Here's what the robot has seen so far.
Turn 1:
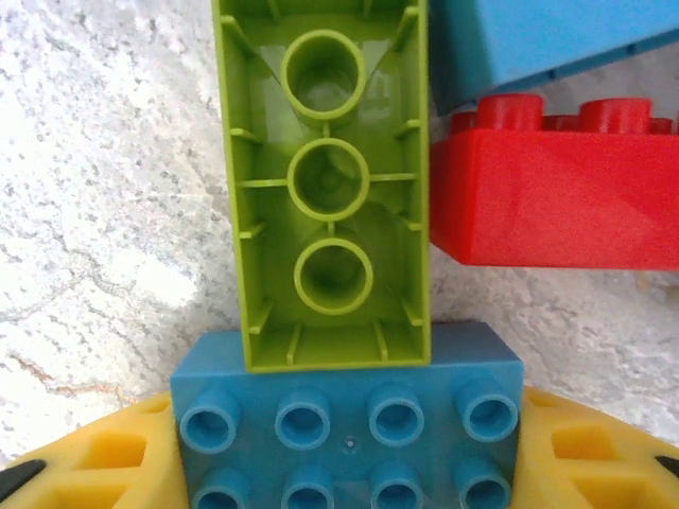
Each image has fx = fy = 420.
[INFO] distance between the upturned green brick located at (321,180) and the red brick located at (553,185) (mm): 40
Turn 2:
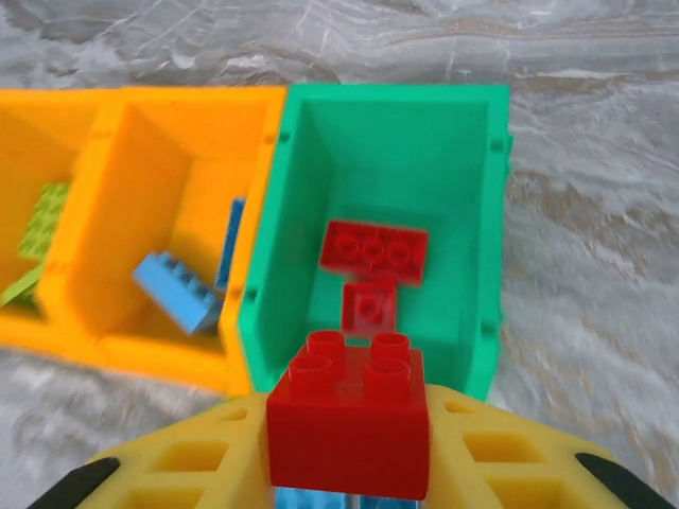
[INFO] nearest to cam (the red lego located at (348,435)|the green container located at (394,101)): red lego
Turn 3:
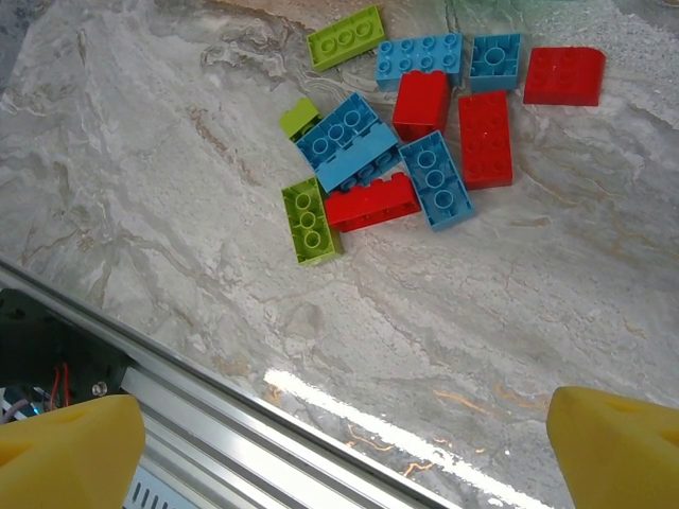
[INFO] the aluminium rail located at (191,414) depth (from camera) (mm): 357
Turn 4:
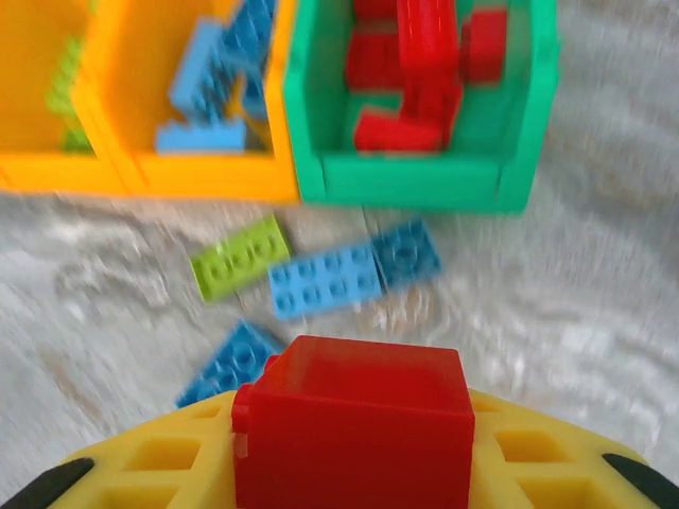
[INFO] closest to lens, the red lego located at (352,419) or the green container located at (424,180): red lego
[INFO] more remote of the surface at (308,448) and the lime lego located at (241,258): lime lego located at (241,258)
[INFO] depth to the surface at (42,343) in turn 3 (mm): 386
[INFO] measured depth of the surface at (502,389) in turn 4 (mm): 219
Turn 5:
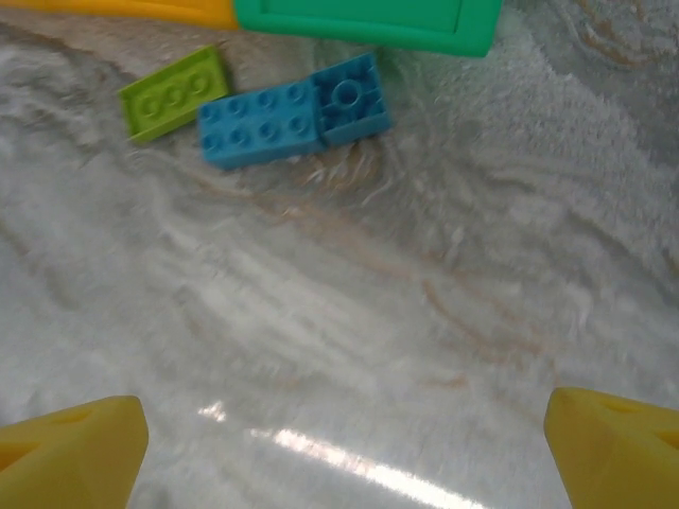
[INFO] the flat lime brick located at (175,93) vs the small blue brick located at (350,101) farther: flat lime brick
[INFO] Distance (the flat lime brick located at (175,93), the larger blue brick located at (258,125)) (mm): 66
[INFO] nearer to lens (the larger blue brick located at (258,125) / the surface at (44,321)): larger blue brick located at (258,125)
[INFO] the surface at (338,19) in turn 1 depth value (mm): 74
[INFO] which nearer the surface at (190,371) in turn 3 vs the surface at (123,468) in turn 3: surface at (123,468) in turn 3
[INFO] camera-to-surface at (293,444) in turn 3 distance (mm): 321
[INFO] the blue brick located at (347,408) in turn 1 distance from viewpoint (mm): 75
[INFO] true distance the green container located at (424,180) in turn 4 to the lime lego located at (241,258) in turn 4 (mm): 125
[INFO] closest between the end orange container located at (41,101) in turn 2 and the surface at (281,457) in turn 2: surface at (281,457) in turn 2
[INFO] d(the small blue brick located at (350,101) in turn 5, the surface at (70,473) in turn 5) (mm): 179
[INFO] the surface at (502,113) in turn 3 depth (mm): 281
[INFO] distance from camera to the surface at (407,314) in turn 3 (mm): 302
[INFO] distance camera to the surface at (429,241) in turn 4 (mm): 223
